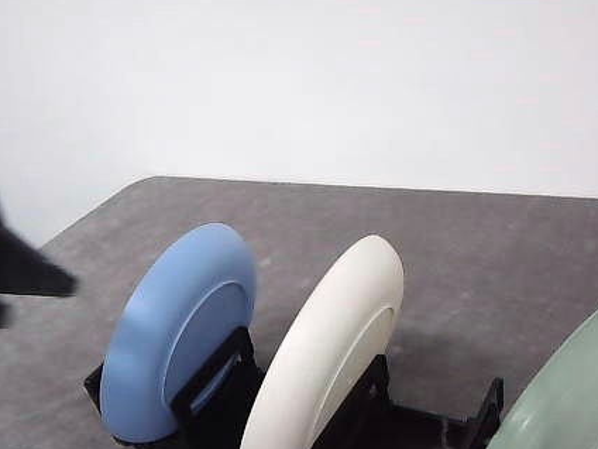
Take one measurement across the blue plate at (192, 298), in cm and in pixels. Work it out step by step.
Physical span ≈ 18.5 cm
Edges: (107, 427), (240, 237)
Span in pixels = √((240 - 107)² + (427 - 237)²) = 232 px
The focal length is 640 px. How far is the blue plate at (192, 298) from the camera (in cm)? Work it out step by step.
Distance = focal length × physical span / span in pixels = 640 × 18.5 / 232 = 51.0 cm
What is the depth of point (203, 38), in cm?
88.5
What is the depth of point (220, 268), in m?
0.50
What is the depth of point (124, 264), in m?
0.90
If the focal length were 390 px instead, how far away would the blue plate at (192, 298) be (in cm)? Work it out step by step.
Distance = focal length × physical span / span in pixels = 390 × 18.5 / 232 = 31.1 cm
